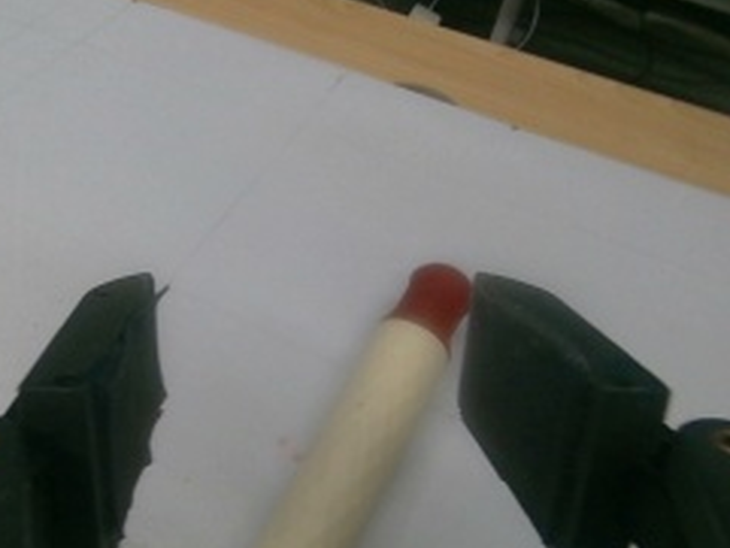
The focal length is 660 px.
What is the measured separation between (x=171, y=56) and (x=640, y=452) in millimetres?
285

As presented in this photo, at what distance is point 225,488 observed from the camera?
17.5cm

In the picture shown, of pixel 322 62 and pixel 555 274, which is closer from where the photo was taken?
pixel 555 274

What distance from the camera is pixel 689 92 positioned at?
1.71 m

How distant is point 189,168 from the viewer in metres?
0.26

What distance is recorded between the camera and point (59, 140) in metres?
0.26

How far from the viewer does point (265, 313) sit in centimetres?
21.6

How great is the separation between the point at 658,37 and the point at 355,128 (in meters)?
1.73

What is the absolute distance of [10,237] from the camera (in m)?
0.22

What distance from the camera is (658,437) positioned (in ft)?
0.25

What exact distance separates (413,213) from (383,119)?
0.188 feet

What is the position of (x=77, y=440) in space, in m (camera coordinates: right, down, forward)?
(-0.031, 0.018, 0.067)

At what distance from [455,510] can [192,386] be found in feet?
0.27

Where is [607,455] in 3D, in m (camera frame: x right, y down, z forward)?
(0.026, 0.020, 0.077)

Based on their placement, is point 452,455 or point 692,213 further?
point 692,213

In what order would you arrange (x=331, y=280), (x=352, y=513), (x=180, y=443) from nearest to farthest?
(x=352, y=513) → (x=180, y=443) → (x=331, y=280)

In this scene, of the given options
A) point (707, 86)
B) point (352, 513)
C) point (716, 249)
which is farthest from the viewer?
point (707, 86)

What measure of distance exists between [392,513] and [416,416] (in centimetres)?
2.7

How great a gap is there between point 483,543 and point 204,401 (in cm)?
8.7

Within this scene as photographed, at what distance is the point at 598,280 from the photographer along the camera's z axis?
0.823 feet

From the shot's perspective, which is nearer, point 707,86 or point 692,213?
point 692,213

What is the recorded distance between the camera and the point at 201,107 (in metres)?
0.28

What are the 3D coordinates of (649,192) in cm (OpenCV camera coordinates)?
(11.3, -3.2, 28.8)
